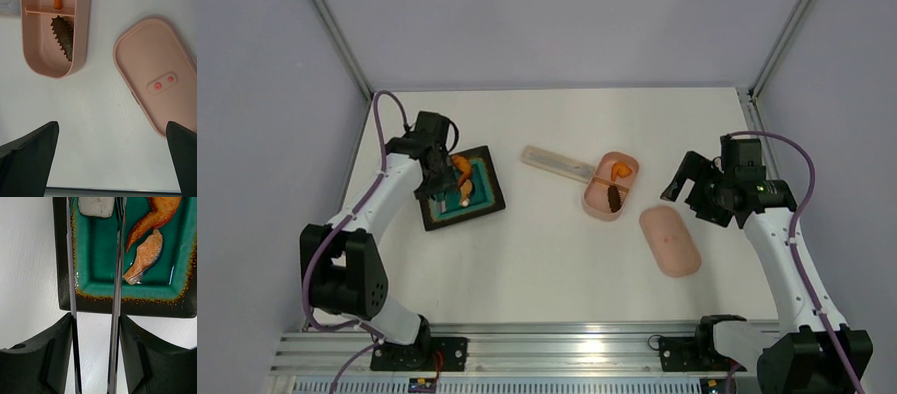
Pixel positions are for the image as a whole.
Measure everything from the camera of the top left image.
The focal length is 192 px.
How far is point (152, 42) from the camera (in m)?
0.27
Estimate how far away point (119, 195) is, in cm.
38.7
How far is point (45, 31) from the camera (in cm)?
33.2
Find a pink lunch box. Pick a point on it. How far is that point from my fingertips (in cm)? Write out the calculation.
Where the fingertips would meet: pixel (111, 124), depth: about 14.9 cm
Pink lunch box: pixel (38, 44), depth: about 33.9 cm
Forward = object depth - fingertip depth = 33.9 - 14.9 = 19.0 cm
Right of the fingertips: about -13.2 cm
Down from the fingertips: about -11.8 cm
Straight-line distance = sqrt(forward^2 + right^2 + down^2) = sqrt(19.0^2 + (-13.2)^2 + (-11.8)^2) = 26.0 cm
